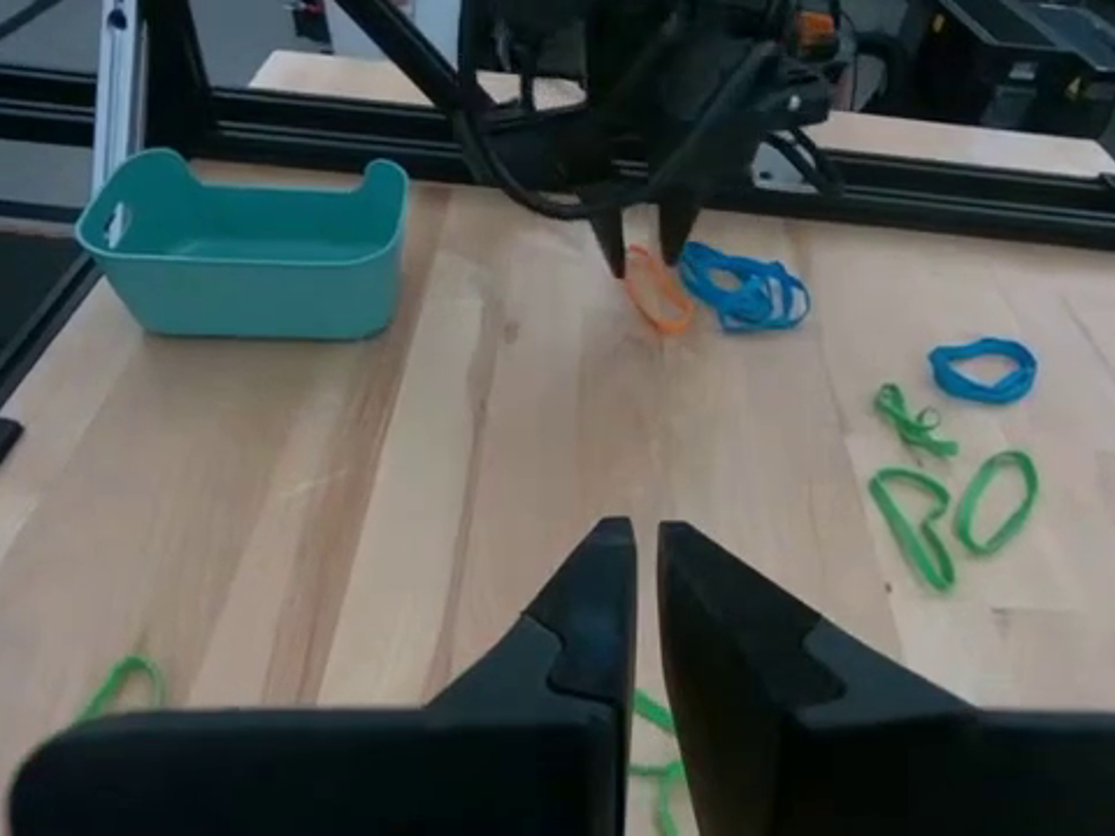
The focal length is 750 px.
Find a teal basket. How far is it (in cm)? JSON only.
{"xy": [205, 265], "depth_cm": 35.4}
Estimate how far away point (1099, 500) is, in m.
0.38
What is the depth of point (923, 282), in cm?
50.0
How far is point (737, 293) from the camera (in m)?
0.46
